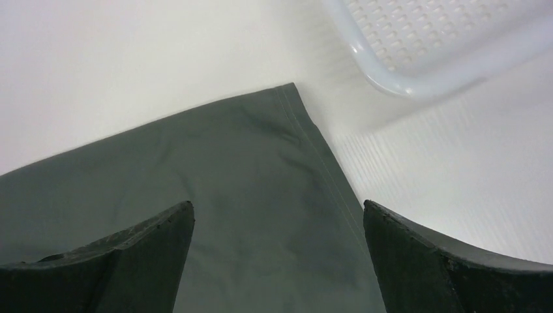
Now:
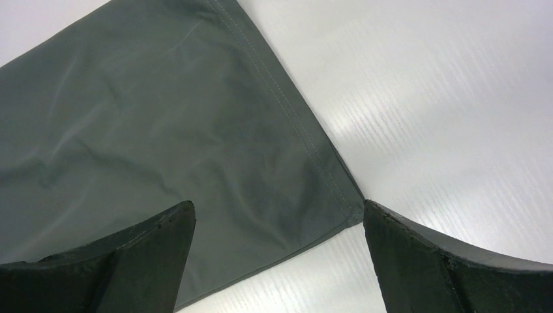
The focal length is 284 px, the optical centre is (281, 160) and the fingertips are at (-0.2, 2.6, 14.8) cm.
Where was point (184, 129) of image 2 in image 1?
[257, 236]
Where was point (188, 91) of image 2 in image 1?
[265, 203]
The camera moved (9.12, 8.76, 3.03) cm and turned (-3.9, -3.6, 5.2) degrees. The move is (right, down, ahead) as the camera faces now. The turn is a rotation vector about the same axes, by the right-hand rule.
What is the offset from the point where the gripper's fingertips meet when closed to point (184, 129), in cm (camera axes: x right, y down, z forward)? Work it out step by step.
Match in image 1: (257, 236)
Lens distortion: small
With the camera's turn undone = (257, 236) rotated by (3.9, 3.6, -5.2) degrees = (281, 216)
Disparity in x = 281 - 184 = 97 px
Pixels from centre = 281 - 281 = 0 px
Depth = (focal length * move right - pixels from centre * move ahead) / disparity = (284 * 9.12 - 0 * 3.03) / 97 = (2590.08 - 0) / 97 = 2590.08 / 97 = 26.7 cm
Right of the camera = (x - centre x) * depth / focal length = (184 - 281) * 26.7 / 284 = -9.1 cm
Down from the camera = (y - centre y) * depth / focal length = (129 - 160) * 26.7 / 284 = -2.9 cm
From the fingertips = (right, down, depth) - fingertips = (-9.1, -2.9, 26.7) - (-0.2, 2.6, 14.8) = (-8.9, -5.5, 11.9) cm
Between the fingers? no
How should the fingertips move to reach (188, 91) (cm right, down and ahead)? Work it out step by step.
Match in image 1: (265, 203)
Lens distortion: small
With the camera's turn undone = (265, 203) rotated by (3.9, 3.6, -5.2) degrees = (286, 184)
Disparity in x = 286 - 188 = 98 px
Pixels from centre = 286 - 281 = 5 px
Depth = (focal length * move right - pixels from centre * move ahead) / disparity = (284 * 9.12 - 5 * 3.03) / 98 = (2590.08 - 15.15) / 98 = 2574.93 / 98 = 26.3 cm
Right of the camera = (x - centre x) * depth / focal length = (188 - 281) * 26.3 / 284 = -8.6 cm
Down from the camera = (y - centre y) * depth / focal length = (91 - 160) * 26.3 / 284 = -6.4 cm
From the fingertips = (right, down, depth) - fingertips = (-8.6, -6.4, 26.3) - (-0.2, 2.6, 14.8) = (-8.4, -9.0, 11.5) cm
Between the fingers? no
